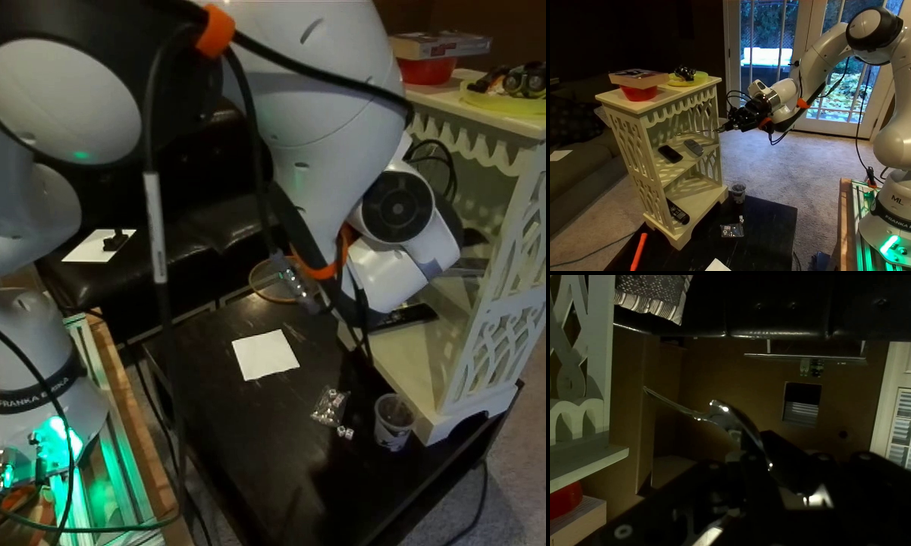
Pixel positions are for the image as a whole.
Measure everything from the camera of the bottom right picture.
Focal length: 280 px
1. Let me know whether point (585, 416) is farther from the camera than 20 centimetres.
Yes
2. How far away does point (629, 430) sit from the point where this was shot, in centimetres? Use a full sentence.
From the viewpoint of this photo, point (629, 430) is 195.2 centimetres away.
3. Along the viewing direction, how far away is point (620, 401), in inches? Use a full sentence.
From the lens, point (620, 401) is about 75.8 inches away.
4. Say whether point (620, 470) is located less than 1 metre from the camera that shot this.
No
